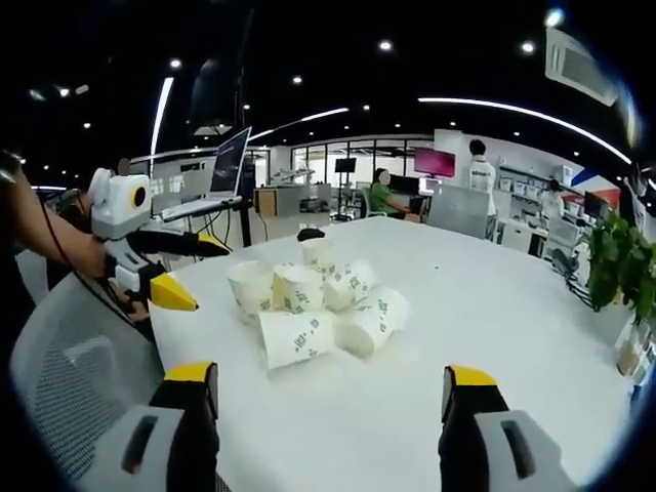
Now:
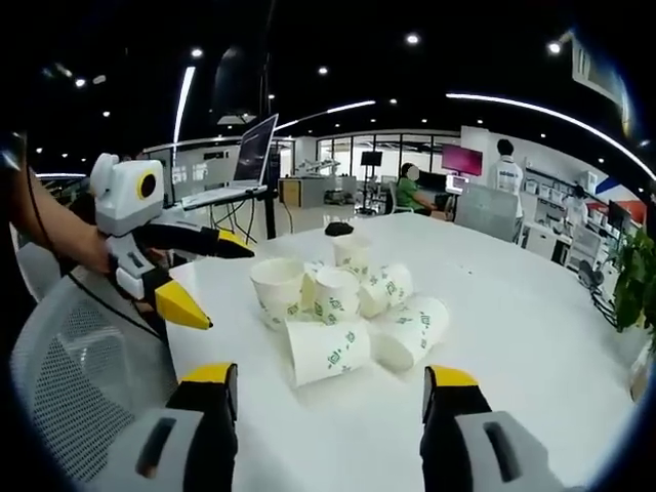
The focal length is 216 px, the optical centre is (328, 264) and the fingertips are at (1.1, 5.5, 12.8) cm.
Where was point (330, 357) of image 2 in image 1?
[297, 340]
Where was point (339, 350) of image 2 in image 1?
[304, 333]
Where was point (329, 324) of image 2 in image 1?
[295, 314]
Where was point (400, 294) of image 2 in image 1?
[363, 288]
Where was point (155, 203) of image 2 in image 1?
[145, 212]
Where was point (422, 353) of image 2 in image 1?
[383, 337]
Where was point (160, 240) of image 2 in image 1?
[148, 244]
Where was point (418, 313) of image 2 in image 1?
[377, 300]
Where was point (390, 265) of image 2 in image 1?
[353, 263]
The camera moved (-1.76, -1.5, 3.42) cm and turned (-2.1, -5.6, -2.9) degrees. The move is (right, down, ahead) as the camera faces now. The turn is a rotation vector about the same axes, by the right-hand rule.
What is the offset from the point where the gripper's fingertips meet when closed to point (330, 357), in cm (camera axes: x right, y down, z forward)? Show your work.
Same point in image 1: (297, 340)
Lens distortion: small
With the camera's turn undone = (297, 340) rotated by (2.1, 5.6, 2.9) degrees = (315, 329)
Shift in y = 329 − 357 = -28 px
Pixels from centre = 329 − 264 = 65 px
Depth = (focal length × move down − pixels from centre × move ahead) / shift = (216 × (-1.5) − 65 × 3.42) / (-28) = (-324 − 222.3) / (-28) = -546.3 / (-28) = 19.5 cm
Right of the camera ≈ 0.2 cm
Down from the camera ≈ 8.9 cm
From the fingertips = (right, down, depth) − fingertips = (0.2, 8.9, 19.5) − (1.1, 5.5, 12.8) = (-0.9, 3.4, 6.7) cm
Would the fingertips close on that exact spot? no
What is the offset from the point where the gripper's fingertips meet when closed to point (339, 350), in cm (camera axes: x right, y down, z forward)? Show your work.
Same point in image 1: (304, 333)
Lens distortion: small
With the camera's turn undone = (304, 333) rotated by (2.1, 5.6, 2.9) degrees = (322, 323)
Shift in y = 323 − 350 = -27 px
Pixels from centre = 323 − 264 = 59 px
Depth = (focal length × move down − pixels from centre × move ahead) / shift = (216 × (-1.5) − 59 × 3.42) / (-27) = (-324 − 201.78) / (-27) = -525.78 / (-27) = 19.5 cm
Right of the camera ≈ 1.0 cm
Down from the camera ≈ 8.1 cm
From the fingertips = (right, down, depth) − fingertips = (1.0, 8.1, 19.5) − (1.1, 5.5, 12.8) = (-0.1, 2.6, 6.7) cm
Would the fingertips close on that exact spot? no
